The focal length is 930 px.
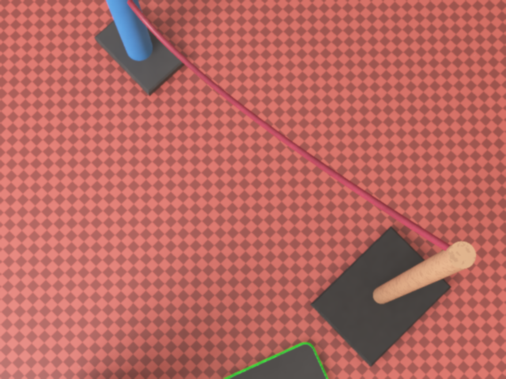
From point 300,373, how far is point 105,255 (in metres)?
0.233

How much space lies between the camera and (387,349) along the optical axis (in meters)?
0.927

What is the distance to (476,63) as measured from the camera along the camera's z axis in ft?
3.267

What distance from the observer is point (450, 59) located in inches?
39.23

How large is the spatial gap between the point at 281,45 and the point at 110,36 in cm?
18.3

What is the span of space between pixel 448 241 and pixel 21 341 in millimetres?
450

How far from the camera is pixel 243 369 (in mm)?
937

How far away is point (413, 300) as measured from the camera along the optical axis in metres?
0.934

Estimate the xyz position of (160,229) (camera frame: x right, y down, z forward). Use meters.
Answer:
(-0.096, 0.042, 0.962)

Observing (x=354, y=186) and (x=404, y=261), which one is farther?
(x=404, y=261)

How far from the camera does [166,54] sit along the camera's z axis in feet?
3.219

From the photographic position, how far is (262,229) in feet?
3.158

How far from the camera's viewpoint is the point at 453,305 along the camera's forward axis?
3.112 feet

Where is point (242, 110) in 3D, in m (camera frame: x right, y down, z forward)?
(-0.009, -0.067, 0.780)

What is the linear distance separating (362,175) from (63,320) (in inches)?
13.53

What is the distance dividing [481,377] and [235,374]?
249 mm

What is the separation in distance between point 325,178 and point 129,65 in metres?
0.239

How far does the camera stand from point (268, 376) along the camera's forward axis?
92.7cm

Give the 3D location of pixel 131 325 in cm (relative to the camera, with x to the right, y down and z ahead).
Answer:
(-12.4, 13.9, 94.4)

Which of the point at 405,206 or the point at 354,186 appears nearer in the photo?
the point at 354,186
